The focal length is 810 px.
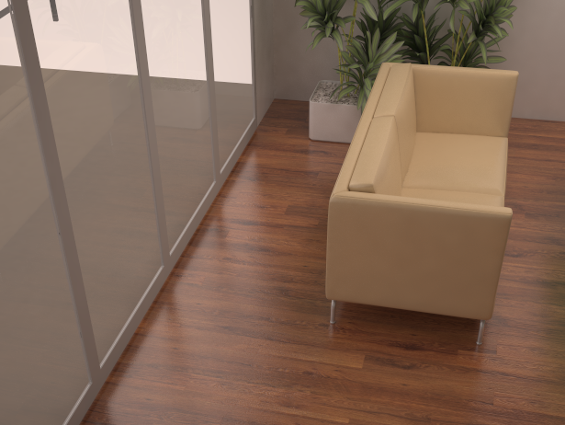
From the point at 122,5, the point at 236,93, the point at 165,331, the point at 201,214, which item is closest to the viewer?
the point at 122,5

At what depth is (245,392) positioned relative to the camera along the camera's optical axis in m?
3.97

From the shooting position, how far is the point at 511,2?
18.3 ft

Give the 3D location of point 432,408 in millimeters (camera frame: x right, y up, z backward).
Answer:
(723, -943, -3860)

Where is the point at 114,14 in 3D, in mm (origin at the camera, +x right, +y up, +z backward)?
(-759, 884, -3760)

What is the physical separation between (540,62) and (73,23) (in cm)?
408

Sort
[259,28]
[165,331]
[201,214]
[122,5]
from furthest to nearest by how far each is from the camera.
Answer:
[259,28]
[201,214]
[165,331]
[122,5]

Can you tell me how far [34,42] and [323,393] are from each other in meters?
2.09

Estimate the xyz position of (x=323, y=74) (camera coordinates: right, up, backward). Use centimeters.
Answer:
(33, 110, -680)

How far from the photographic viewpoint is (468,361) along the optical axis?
415 centimetres

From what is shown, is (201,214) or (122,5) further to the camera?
(201,214)

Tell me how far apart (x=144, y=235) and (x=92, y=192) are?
0.73 metres

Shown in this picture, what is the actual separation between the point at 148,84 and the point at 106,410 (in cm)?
166

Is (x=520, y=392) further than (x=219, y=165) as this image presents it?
No

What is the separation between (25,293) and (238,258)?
196cm

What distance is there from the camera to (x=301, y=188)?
5.71 meters

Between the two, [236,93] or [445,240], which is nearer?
[445,240]

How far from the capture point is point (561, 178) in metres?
5.77

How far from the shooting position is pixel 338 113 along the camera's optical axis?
20.2 feet

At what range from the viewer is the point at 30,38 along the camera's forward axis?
3053 mm

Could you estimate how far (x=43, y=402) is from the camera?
3.39m

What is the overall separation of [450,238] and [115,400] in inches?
71.9

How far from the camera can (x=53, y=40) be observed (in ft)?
10.6
